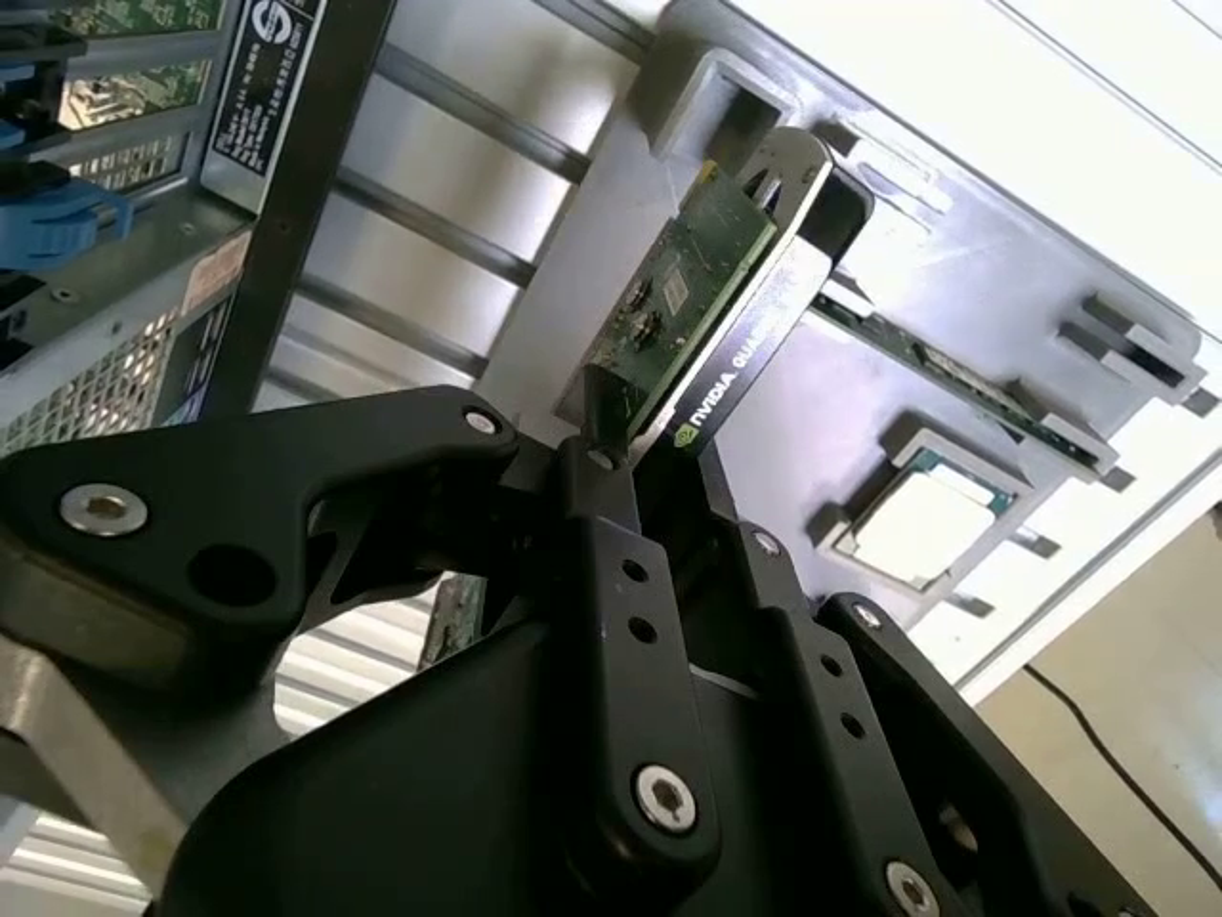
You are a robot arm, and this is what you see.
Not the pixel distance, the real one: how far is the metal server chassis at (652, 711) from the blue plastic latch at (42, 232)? ~11.4 centimetres.
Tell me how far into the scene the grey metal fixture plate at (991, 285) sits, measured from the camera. ~25.2 centimetres.
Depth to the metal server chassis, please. ~7.0 centimetres.
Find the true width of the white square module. ~4.5 centimetres.
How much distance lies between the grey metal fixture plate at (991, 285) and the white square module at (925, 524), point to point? ~9.0 centimetres.
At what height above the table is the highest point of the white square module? ~2.2 centimetres.
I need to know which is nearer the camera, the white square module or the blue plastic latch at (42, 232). The blue plastic latch.
